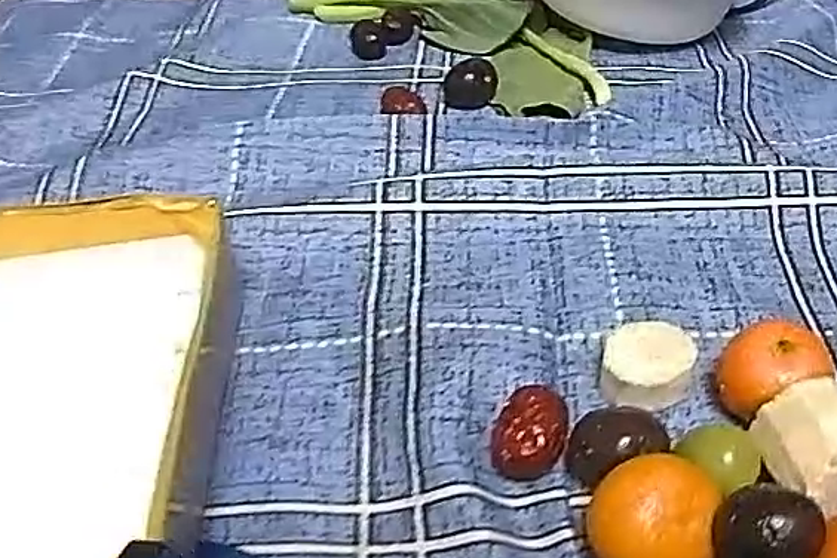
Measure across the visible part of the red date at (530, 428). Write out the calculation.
Physical span ≈ 2.8 cm
Opposite edges: (514, 479), (545, 386)
Span in the image = √((545 - 514)² + (479 - 386)²) = 98 px
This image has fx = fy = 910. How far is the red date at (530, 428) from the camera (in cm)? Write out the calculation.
Depth = focal length · physical span / span in the image = 910 · 2.8 / 98 = 26.0 cm
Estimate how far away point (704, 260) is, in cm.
34.0
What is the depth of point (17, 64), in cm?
47.4
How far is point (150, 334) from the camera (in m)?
0.30
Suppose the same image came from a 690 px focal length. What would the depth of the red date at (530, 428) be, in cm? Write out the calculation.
Depth = focal length · physical span / span in the image = 690 · 2.8 / 98 = 19.7 cm
